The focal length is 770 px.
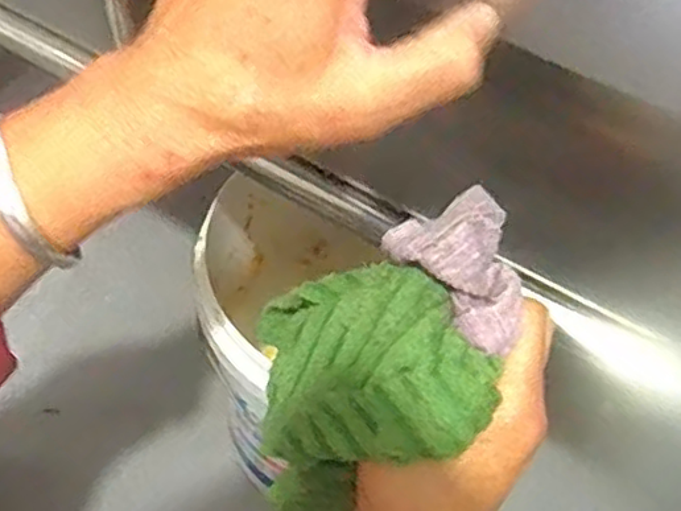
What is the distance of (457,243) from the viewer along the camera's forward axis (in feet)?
1.026

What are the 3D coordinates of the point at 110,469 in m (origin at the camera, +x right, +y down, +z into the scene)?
(-0.279, 0.258, 0.923)

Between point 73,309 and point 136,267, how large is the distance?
9.8 centimetres

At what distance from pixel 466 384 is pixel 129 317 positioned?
2.565 feet

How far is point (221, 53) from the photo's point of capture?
0.250 m

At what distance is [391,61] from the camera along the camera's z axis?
257 millimetres

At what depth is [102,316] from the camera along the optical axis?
3.306ft

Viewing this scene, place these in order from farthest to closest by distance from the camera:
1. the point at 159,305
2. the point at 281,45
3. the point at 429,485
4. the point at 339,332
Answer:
the point at 159,305 > the point at 339,332 > the point at 429,485 > the point at 281,45

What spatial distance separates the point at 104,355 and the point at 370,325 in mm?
739

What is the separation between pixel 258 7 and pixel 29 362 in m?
0.834

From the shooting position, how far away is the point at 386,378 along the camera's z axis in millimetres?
316

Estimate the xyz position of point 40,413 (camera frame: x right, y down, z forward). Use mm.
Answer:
(-375, 197, 950)

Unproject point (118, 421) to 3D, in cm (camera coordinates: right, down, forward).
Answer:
(-27.8, 20.8, 95.5)

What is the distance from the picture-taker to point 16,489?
35.53 inches

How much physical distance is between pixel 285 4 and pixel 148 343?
0.818 meters

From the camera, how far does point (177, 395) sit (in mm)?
971

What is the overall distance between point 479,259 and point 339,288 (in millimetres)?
67

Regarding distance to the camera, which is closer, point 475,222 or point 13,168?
point 13,168

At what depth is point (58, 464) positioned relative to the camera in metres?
0.924

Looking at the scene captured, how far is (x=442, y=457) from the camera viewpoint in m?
0.307

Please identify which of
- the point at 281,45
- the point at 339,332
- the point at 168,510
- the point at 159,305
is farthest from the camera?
the point at 159,305

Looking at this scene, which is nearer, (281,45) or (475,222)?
(281,45)

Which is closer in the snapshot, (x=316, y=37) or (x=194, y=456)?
(x=316, y=37)
